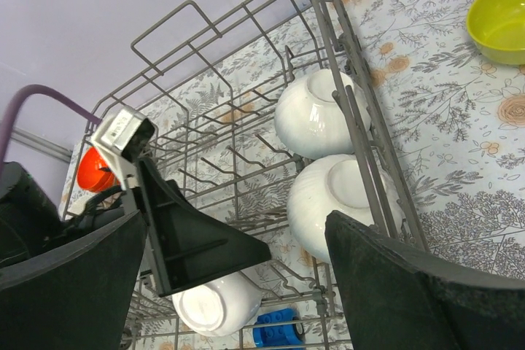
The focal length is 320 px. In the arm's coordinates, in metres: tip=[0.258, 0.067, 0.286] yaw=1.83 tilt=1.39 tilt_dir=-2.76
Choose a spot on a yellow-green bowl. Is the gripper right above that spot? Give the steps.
Yellow-green bowl: pixel (504, 21)
Where the gripper would land: (380, 289)
Error right in the image ≈ 0.204 m
Error up in the image ≈ 0.286 m
Image right, in the arm's axes = (cos(yaw), sin(yaw)) = (cos(1.83), sin(1.83)) = (-0.256, 0.967)
Image up, in the arm's axes = (-sin(yaw), cos(yaw)) = (-0.967, -0.256)
Move = error right × image right + error up × image up = 0.204 × (-0.256, 0.967) + 0.286 × (-0.967, -0.256) = (-0.329, 0.124) m
New position = tip + move = (0.258, 0.067) + (-0.329, 0.124) = (-0.071, 0.191) m
Distance to move = √((-0.329)² + 0.124²) = 0.352 m
Lined up (within 0.02 m)? 0.352 ≥ 0.02, so no
